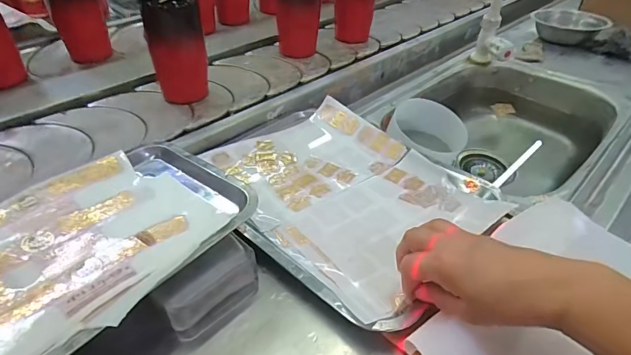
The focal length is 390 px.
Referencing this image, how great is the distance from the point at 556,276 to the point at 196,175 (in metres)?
0.349

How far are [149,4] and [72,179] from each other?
0.872ft

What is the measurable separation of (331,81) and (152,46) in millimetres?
286

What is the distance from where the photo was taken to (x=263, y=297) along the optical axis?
14.98 inches

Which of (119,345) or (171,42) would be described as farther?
(171,42)

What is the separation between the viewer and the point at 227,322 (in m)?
0.360

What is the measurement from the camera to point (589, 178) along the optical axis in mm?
522

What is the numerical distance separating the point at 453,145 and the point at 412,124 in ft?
0.256

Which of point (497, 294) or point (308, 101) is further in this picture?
point (308, 101)

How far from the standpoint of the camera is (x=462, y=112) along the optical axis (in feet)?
2.847

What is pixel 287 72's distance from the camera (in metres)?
0.718

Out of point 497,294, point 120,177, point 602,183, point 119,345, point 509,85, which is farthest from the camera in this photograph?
point 509,85

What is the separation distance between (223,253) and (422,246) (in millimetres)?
182

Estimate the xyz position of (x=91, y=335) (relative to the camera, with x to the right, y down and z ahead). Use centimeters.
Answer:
(-16.3, 11.4, 28.2)

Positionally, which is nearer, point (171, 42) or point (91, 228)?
point (91, 228)

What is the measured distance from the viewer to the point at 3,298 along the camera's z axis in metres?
0.315

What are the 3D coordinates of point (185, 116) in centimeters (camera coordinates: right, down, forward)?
(-20.0, -9.3, 59.4)

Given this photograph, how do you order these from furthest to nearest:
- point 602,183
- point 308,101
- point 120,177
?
point 308,101 → point 602,183 → point 120,177

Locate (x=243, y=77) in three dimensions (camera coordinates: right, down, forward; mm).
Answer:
(-128, -178, 694)

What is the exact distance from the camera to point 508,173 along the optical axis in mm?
712

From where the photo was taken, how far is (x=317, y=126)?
60.8cm

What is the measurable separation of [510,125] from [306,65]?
0.428 meters

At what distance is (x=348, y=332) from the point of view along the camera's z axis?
35.3 cm
